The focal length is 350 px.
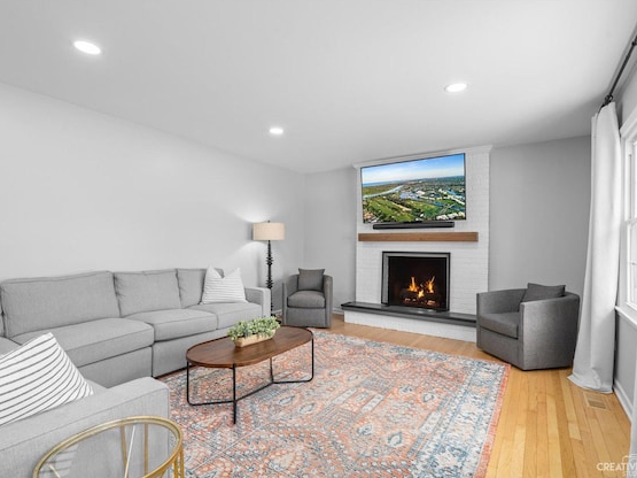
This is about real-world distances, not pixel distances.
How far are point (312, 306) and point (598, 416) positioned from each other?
3167 mm

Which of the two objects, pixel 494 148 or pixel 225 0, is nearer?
pixel 225 0

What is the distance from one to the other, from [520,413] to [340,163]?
404cm

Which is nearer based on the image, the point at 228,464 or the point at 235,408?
the point at 228,464

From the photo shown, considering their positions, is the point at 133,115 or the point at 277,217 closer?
the point at 133,115

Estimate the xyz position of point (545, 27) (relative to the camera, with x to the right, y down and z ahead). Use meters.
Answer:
(1.31, -1.22, 2.00)

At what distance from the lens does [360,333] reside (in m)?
4.59

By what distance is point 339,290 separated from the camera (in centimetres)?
592

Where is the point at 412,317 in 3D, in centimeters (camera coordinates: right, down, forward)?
(126, 105, 465)

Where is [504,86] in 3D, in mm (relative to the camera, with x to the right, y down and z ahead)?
(1487, -1218, 2777)

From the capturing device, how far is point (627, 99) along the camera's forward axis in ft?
8.91

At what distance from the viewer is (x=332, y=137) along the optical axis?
13.6 feet

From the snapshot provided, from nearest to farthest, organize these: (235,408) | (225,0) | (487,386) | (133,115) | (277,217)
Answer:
(225,0)
(235,408)
(487,386)
(133,115)
(277,217)

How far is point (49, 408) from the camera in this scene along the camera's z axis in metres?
1.20

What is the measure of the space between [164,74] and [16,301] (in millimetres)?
2083

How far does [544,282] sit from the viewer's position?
4.32 metres

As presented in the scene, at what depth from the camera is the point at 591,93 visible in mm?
2916

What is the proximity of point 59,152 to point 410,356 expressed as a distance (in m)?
3.92

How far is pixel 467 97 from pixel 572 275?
2.69 m

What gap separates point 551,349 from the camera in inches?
130

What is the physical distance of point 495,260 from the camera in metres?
4.64

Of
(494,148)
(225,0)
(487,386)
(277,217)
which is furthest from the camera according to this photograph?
(277,217)

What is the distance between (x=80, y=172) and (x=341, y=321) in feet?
12.6
